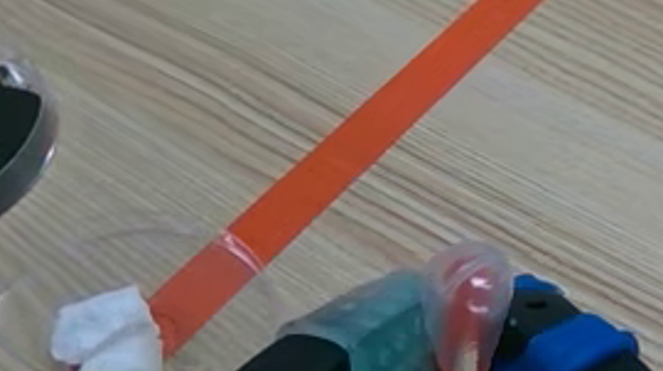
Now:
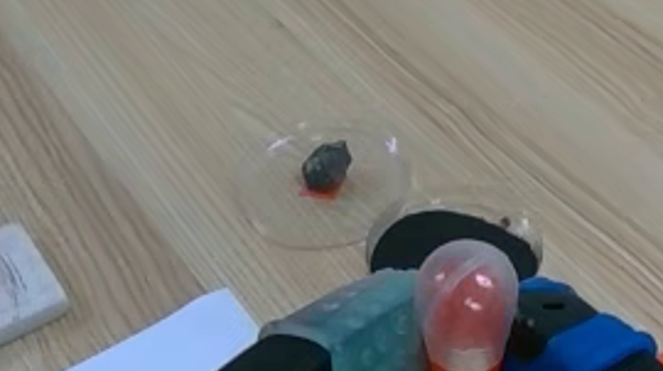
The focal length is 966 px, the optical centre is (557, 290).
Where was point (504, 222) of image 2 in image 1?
out of view
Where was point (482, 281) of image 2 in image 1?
moved
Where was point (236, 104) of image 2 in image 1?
out of view
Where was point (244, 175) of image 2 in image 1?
out of view
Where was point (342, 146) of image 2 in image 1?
out of view
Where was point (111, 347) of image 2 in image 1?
out of view
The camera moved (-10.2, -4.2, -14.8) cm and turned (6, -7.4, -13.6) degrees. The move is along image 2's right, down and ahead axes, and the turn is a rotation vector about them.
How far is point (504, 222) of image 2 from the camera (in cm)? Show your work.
In image 1: out of view, so can't triangulate
Depth by eye: about 51.0 cm
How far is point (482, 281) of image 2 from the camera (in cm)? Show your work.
In image 1: it moved, so can't triangulate
Depth by eye: about 10.6 cm
